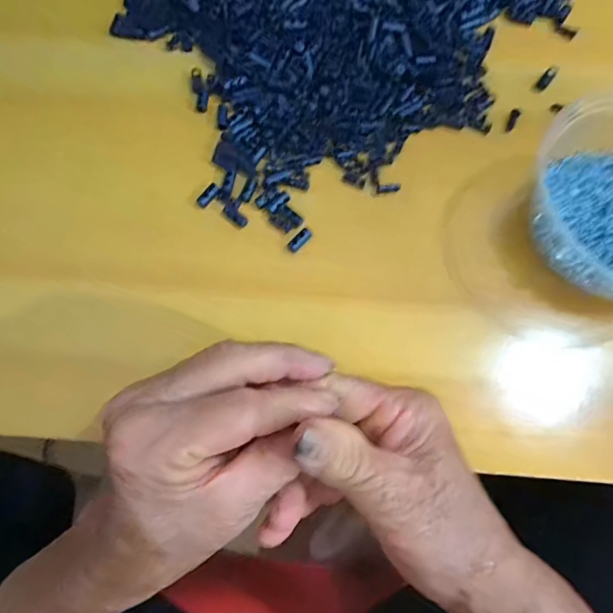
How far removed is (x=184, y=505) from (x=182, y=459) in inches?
0.82

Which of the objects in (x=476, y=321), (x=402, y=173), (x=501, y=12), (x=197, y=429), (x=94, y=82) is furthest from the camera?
(x=94, y=82)

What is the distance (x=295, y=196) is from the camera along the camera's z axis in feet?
0.95

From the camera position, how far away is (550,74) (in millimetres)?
315

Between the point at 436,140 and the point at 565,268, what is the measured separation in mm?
128

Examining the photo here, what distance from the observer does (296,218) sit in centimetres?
28.5

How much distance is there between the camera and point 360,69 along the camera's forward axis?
0.31 m

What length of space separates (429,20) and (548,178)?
15.8cm

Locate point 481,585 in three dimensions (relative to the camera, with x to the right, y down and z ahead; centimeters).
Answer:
(7.0, 11.2, 16.7)

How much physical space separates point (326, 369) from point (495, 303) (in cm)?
14.1

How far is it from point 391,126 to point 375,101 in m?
0.02

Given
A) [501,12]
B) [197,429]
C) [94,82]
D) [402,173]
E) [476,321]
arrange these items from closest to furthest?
1. [197,429]
2. [476,321]
3. [402,173]
4. [501,12]
5. [94,82]

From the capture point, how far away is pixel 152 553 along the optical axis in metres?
0.16

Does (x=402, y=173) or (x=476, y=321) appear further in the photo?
(x=402, y=173)

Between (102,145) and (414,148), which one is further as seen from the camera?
(102,145)

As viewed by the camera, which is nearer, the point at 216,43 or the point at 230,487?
the point at 230,487

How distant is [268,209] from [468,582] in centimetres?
23.3

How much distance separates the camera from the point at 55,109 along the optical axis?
1.458ft

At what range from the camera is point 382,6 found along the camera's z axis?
0.32 m

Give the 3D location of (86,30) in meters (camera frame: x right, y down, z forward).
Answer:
(-0.248, -0.311, 0.469)

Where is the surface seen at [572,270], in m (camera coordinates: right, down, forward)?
(0.159, -0.022, 0.250)

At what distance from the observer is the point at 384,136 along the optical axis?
302 mm

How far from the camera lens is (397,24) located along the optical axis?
31.5cm
